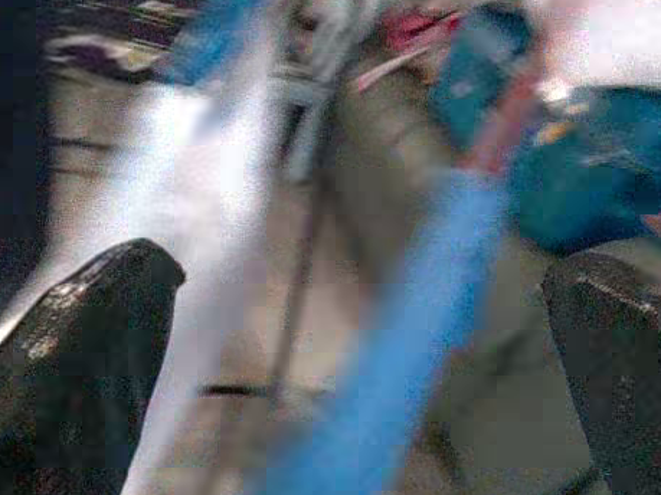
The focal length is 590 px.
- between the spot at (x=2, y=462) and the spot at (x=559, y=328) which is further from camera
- The spot at (x=559, y=328)
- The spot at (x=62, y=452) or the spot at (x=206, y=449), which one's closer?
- The spot at (x=62, y=452)
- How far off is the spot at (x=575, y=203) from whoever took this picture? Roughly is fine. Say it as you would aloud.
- Thirty-six inches
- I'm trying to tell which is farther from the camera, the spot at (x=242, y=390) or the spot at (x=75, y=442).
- The spot at (x=242, y=390)
